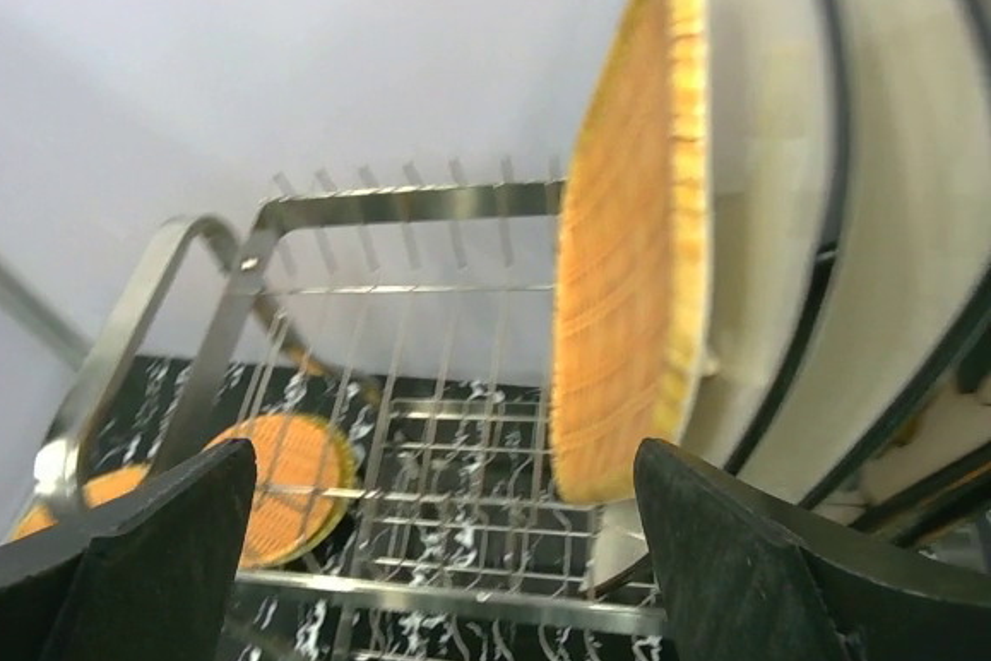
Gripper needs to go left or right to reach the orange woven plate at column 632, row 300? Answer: right
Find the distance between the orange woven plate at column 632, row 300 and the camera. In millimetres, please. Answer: 298
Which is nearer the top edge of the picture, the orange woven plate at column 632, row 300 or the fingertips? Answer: the orange woven plate at column 632, row 300
